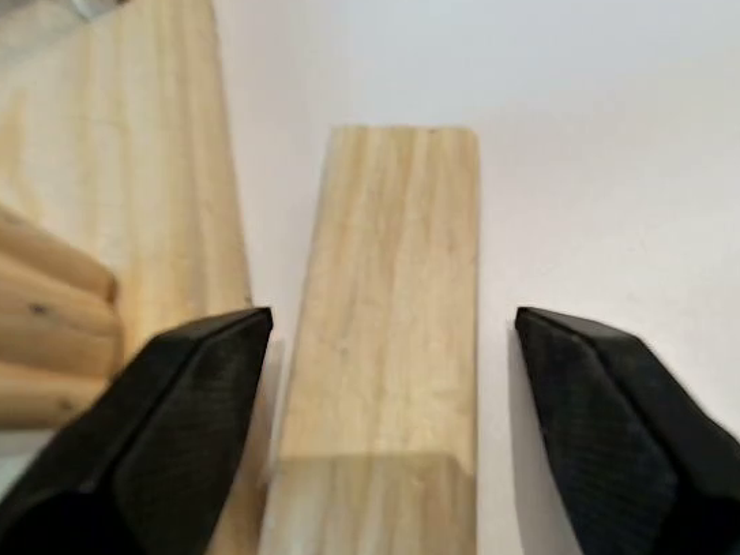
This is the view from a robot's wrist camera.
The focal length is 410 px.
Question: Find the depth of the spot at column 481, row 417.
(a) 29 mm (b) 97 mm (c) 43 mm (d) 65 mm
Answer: b

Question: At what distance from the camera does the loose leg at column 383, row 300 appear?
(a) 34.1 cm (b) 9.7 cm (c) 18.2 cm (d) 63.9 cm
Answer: b

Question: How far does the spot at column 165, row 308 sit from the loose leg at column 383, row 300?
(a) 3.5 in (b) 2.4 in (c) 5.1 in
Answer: b

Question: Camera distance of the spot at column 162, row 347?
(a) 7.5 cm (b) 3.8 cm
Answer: a

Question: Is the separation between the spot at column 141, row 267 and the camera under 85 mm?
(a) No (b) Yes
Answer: a

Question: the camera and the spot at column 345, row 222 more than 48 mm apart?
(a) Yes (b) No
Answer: a

